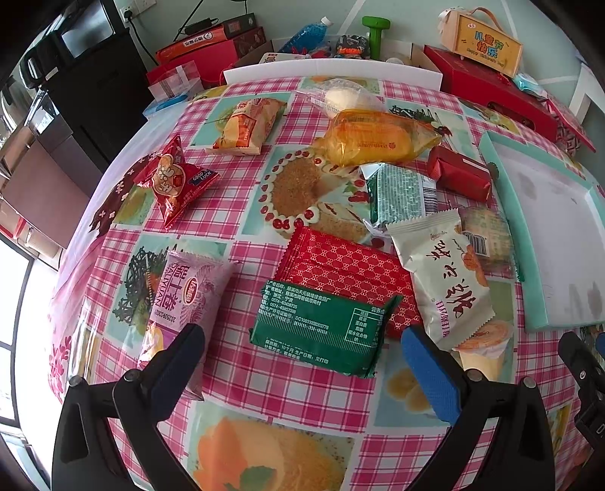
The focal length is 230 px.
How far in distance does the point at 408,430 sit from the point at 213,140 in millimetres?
349

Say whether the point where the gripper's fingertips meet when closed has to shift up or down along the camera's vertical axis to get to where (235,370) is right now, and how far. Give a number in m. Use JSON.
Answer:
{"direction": "down", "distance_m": 0.041}

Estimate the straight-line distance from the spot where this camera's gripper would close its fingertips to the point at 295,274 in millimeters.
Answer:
38

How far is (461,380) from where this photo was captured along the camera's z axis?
60 millimetres

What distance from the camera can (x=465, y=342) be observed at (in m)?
0.111

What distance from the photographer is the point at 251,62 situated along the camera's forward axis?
38.8 centimetres

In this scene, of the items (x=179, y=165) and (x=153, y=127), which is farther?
(x=153, y=127)

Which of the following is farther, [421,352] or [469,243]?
[469,243]

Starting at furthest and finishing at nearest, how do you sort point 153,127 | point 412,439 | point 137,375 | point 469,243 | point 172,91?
point 172,91 → point 153,127 → point 469,243 → point 412,439 → point 137,375

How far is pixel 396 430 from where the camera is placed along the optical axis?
11.1 cm

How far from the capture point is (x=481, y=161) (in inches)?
7.84

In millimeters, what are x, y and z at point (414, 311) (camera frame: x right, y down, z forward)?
(72, 32, 133)

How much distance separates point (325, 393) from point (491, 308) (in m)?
0.130

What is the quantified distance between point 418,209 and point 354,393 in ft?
0.440

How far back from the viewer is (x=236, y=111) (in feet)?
0.688

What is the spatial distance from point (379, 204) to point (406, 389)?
0.127 meters

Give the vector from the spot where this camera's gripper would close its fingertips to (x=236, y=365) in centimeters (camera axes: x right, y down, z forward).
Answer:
(-4.4, 3.8, 1.3)

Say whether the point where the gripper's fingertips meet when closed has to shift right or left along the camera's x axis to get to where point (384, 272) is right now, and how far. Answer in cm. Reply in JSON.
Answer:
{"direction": "right", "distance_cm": 5.6}

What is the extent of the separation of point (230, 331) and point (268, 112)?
231mm

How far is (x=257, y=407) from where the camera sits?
0.129 metres

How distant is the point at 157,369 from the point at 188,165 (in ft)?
0.600

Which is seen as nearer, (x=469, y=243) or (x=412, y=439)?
(x=412, y=439)

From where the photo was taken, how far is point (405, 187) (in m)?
0.158

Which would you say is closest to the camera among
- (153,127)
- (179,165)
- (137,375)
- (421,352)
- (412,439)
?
(137,375)

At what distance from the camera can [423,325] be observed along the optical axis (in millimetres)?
128

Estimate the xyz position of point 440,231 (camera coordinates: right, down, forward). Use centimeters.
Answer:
(9.4, -1.9, 13.7)

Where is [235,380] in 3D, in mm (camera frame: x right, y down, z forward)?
(-45, 82, 139)
